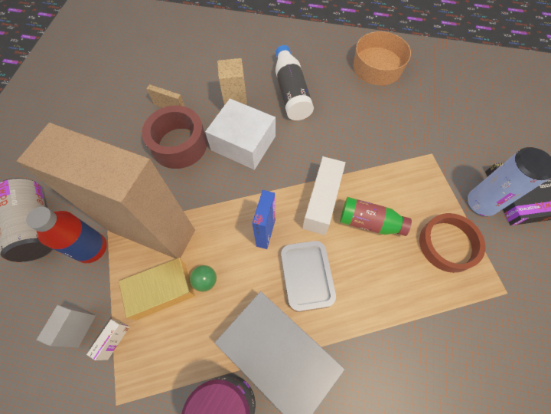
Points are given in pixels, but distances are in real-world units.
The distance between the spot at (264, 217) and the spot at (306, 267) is 12 centimeters.
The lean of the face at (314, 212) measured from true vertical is 90°.
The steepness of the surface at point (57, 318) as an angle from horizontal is 0°.
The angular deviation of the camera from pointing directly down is 24°.
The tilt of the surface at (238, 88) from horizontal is 90°.
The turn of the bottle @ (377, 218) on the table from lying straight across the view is 17°.
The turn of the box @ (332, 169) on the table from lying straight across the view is 73°.
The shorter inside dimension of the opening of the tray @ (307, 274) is 6 centimeters.
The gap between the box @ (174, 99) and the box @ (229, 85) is 8 centimeters.
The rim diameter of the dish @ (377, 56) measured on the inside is 11 centimeters.
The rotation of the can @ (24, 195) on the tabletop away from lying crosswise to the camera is 64°.
